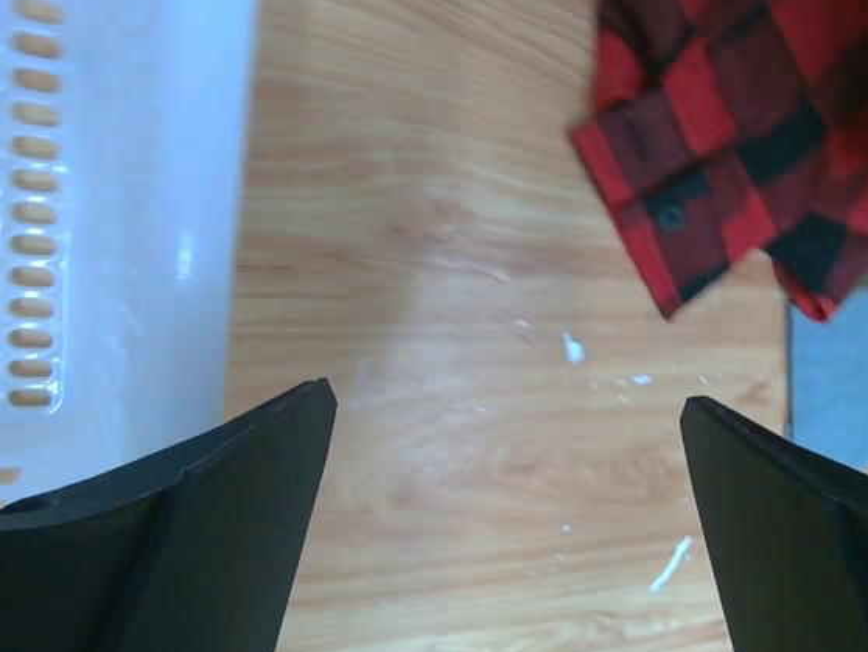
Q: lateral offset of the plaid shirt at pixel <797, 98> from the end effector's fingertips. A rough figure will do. 120 millimetres right
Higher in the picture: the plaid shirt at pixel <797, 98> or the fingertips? the plaid shirt at pixel <797, 98>
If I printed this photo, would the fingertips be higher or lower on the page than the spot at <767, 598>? higher
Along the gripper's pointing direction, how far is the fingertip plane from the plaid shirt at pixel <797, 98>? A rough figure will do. 160 millimetres
